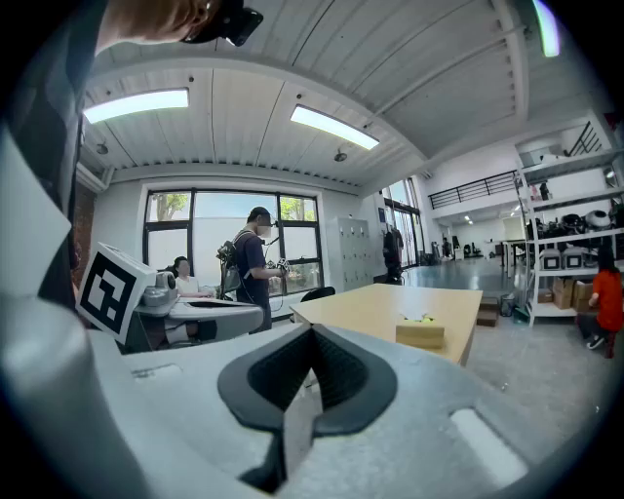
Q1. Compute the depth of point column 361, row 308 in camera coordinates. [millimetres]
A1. 858 mm.

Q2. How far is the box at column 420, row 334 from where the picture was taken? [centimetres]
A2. 35.8 cm.

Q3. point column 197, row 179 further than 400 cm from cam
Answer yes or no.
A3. No.

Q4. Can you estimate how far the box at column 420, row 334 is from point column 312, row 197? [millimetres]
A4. 3144 mm.

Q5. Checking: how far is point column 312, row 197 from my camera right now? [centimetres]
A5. 314.7 cm.

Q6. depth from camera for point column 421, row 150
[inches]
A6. 72.1 in.

